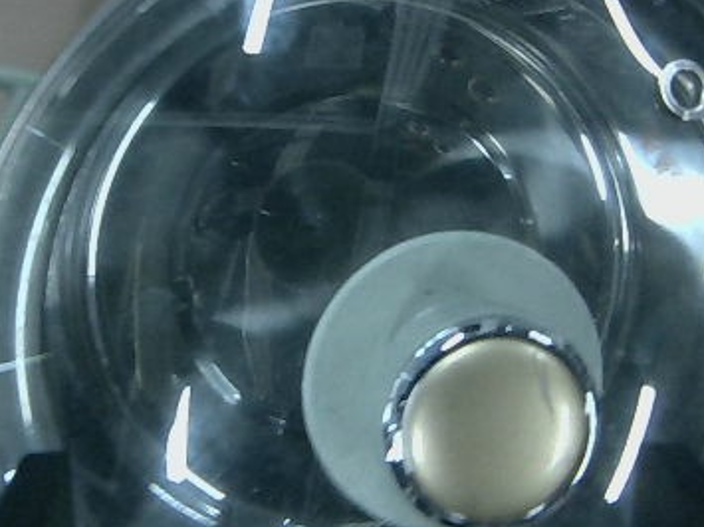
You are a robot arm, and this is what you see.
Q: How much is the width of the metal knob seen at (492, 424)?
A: That'd be about 40 millimeters.
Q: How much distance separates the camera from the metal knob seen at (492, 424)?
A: Depth: 185 millimeters.
